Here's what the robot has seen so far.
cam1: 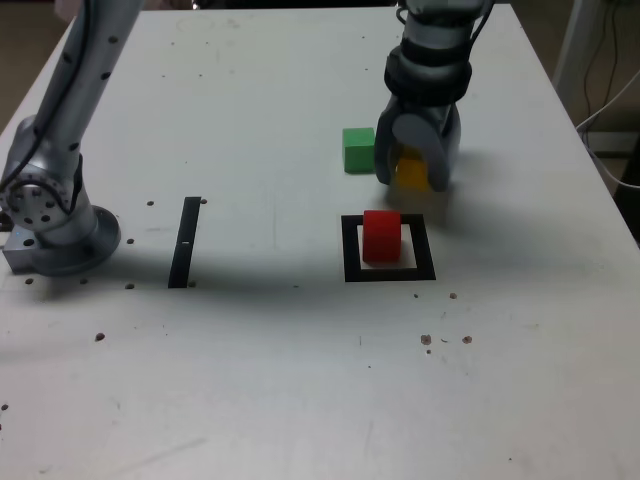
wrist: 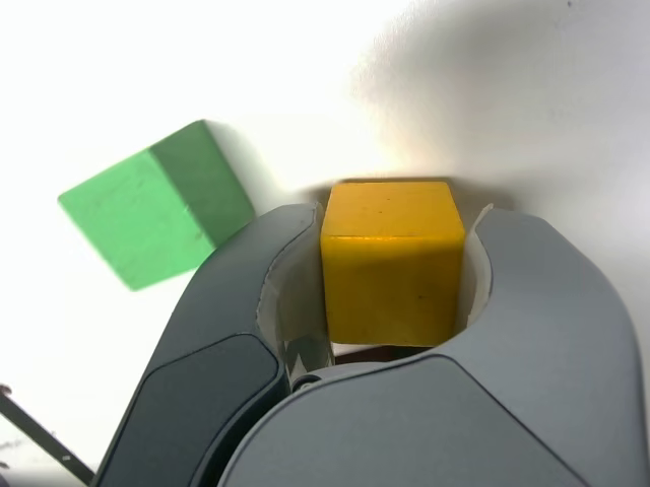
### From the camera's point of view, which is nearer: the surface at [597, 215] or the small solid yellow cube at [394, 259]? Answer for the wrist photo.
small solid yellow cube at [394, 259]

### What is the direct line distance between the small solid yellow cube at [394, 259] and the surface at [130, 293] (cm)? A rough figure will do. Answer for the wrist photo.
14

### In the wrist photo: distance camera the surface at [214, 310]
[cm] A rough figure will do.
8

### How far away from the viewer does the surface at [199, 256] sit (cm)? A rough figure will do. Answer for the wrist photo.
13

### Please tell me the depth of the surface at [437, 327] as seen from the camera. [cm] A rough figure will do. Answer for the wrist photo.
12

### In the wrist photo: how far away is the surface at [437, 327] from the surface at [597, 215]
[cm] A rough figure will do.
8

